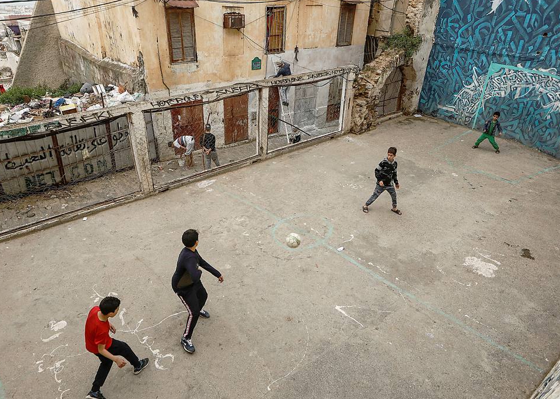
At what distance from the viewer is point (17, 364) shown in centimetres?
471

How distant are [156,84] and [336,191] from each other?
6275 millimetres

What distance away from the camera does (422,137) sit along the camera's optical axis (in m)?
12.8

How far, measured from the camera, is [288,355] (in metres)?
5.03

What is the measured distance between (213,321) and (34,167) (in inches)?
294

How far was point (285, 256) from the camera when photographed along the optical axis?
270 inches

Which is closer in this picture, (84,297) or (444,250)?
(84,297)

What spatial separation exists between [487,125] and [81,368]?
43.3 ft

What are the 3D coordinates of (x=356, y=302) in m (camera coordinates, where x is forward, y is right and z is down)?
(5.95, 1.21, 1.62)

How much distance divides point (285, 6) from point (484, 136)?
784 cm

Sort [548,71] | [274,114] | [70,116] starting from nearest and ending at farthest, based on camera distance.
[70,116], [548,71], [274,114]

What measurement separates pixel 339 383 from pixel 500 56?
12065 millimetres

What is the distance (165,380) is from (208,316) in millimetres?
1099

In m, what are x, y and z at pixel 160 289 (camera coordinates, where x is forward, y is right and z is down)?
(5.97, -1.91, 1.45)

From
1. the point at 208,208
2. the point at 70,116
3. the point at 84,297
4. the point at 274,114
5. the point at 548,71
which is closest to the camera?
the point at 84,297

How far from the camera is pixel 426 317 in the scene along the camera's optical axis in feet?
18.8

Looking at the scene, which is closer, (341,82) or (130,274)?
(130,274)

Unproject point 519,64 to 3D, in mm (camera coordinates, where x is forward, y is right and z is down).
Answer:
(11978, 7441, -4196)

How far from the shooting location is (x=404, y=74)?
48.3 ft

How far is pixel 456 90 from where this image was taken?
13.9 metres

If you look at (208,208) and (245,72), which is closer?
(208,208)

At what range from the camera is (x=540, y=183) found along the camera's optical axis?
1012 centimetres

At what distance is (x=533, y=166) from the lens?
1115 centimetres
